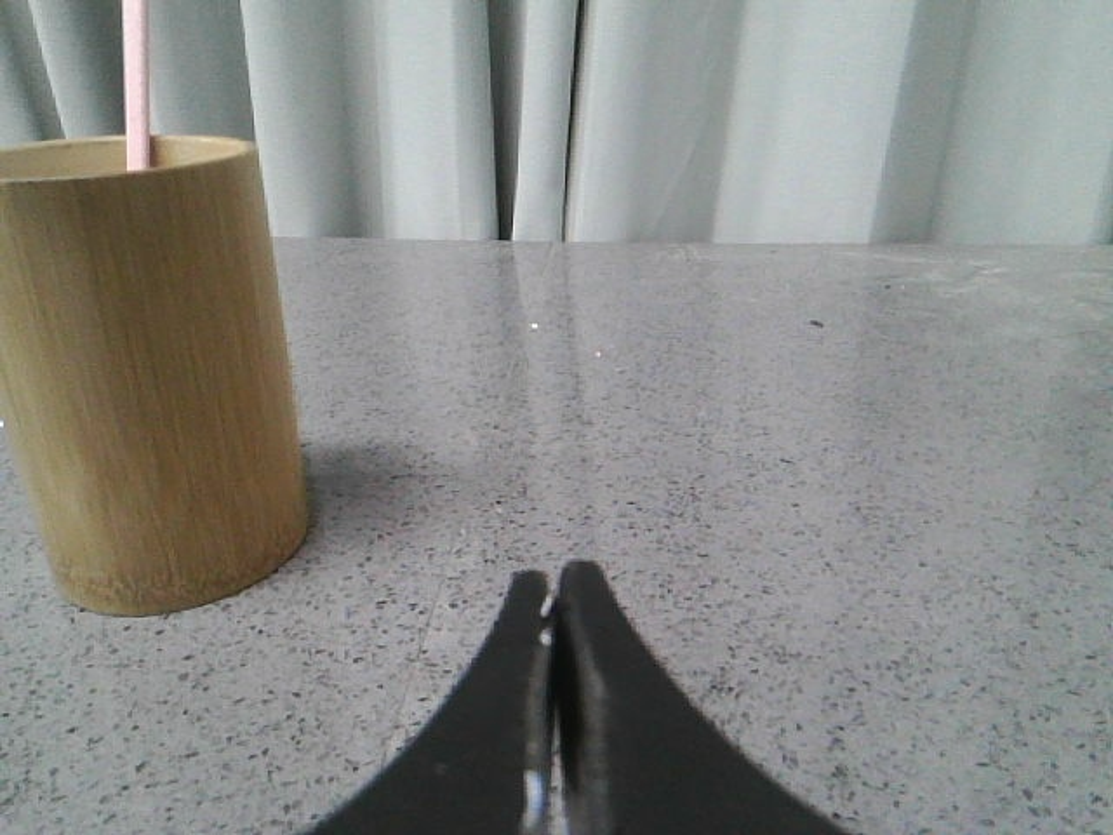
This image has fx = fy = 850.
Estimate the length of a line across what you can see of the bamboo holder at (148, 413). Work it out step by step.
True span ≈ 14.9 cm
Edges: (113, 137), (172, 610)
Span in the image = √((172 - 113)² + (610 - 137)²) = 477 px
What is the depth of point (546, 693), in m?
0.082
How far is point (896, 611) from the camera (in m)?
0.256
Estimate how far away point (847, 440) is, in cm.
35.7
